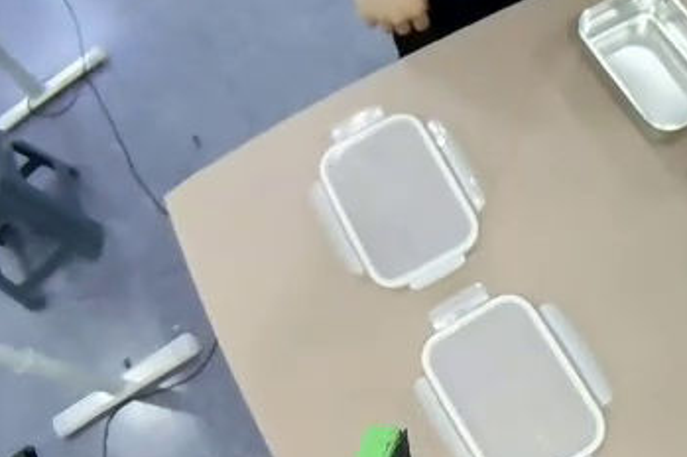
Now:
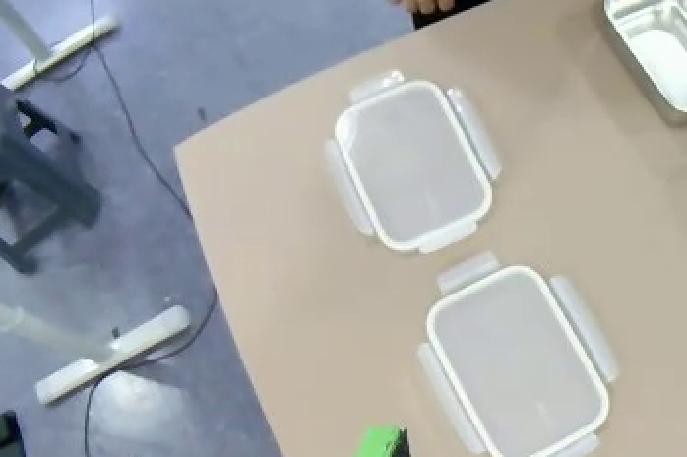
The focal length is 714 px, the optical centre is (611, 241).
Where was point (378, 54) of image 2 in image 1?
[358, 88]
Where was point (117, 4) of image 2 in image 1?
[105, 36]
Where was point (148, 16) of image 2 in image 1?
[137, 46]
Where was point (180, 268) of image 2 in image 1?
[186, 297]
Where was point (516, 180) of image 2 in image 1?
[501, 209]
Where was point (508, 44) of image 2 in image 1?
[486, 70]
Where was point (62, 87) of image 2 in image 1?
[57, 122]
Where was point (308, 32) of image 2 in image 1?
[296, 51]
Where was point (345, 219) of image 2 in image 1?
[336, 259]
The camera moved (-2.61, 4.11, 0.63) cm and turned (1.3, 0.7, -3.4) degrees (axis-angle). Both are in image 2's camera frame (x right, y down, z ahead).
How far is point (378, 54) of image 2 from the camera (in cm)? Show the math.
In image 1: (358, 88)
Lens distortion: too large to triangulate
Estimated depth: about 79.6 cm
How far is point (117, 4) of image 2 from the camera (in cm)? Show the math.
In image 1: (105, 36)
Lens distortion: too large to triangulate
Estimated depth: about 178.5 cm
